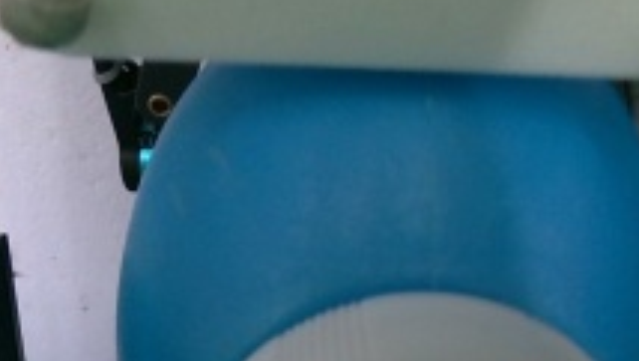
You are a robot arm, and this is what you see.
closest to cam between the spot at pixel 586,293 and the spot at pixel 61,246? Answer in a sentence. Between the spot at pixel 586,293 and the spot at pixel 61,246, the one that comes first in depth is the spot at pixel 586,293.
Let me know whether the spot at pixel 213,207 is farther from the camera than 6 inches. no
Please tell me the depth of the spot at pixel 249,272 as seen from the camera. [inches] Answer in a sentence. The camera is separated from the spot at pixel 249,272 by 3.1 inches.
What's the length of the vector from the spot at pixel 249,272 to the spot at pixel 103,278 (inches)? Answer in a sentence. The distance of the spot at pixel 249,272 from the spot at pixel 103,278 is about 10.8 inches.
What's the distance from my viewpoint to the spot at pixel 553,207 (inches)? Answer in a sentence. The spot at pixel 553,207 appears at a camera distance of 2.6 inches.
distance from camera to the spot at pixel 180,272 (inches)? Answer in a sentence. Measured from the camera, the spot at pixel 180,272 is 3.2 inches away.
